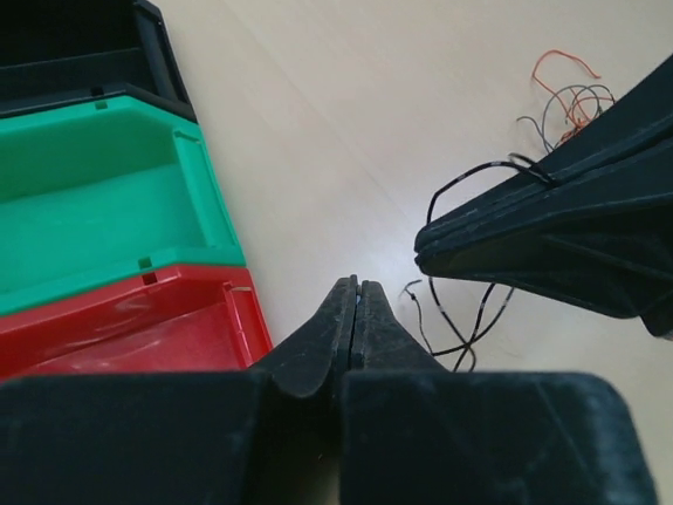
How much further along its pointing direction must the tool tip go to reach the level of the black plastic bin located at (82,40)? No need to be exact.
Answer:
around 278 mm
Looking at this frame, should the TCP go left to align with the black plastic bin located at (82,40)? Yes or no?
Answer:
yes
